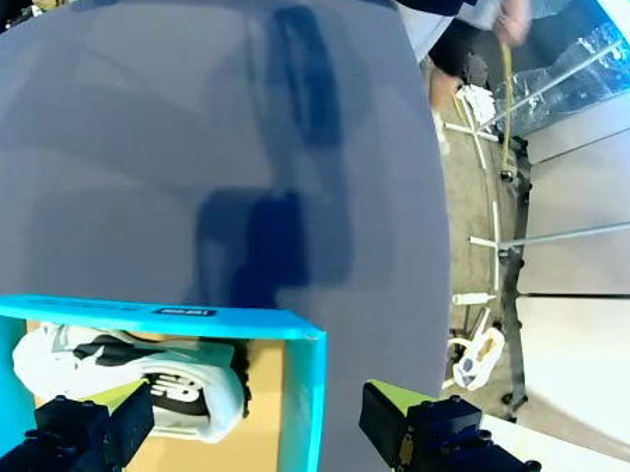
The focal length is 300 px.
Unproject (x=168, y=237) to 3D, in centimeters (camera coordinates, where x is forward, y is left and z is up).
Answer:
(31.4, 16.8, 0.1)

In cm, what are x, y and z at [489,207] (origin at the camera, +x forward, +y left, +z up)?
(141.8, -96.1, 17.8)

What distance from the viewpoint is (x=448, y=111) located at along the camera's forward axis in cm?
144.9

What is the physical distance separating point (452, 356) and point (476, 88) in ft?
5.117

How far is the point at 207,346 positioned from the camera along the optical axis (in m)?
0.285

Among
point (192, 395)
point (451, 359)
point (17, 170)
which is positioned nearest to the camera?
point (192, 395)

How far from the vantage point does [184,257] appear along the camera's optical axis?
0.315 meters

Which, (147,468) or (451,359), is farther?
(451,359)

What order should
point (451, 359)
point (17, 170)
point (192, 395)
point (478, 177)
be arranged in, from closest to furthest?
point (192, 395), point (17, 170), point (451, 359), point (478, 177)

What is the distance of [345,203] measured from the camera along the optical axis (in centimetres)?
37.3

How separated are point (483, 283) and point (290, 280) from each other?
135.2 centimetres

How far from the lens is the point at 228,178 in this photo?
34.3 centimetres

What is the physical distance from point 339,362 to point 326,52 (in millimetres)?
455

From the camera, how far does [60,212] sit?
0.282 m

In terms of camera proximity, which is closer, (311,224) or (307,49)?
(311,224)

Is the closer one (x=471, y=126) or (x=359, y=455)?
(x=359, y=455)

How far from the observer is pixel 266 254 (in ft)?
1.113

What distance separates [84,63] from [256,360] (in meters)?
0.538

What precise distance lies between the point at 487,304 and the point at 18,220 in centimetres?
173.0

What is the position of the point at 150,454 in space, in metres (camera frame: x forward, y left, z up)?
(0.253, 0.197, -0.274)

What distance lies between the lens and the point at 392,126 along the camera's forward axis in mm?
415

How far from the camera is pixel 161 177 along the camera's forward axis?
0.323 meters

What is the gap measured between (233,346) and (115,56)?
1.567 ft
